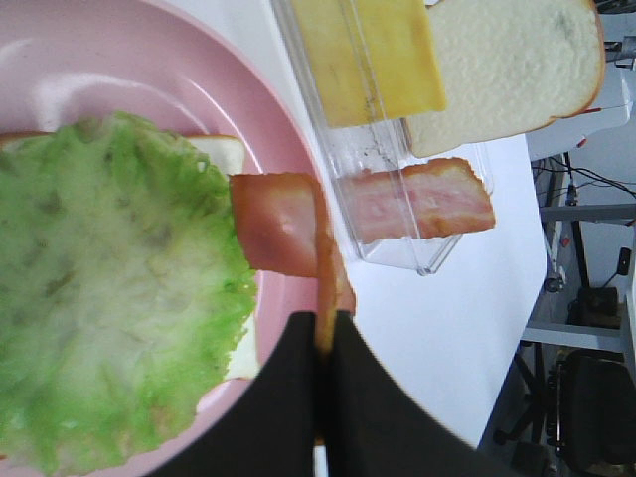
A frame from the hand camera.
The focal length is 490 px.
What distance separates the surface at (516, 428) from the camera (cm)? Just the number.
251.8
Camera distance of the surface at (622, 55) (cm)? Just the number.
131.9
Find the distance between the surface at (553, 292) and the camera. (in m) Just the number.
3.256
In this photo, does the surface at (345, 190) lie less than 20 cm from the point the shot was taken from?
No
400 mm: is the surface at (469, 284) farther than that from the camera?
Yes
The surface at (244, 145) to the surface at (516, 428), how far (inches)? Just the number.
108.4
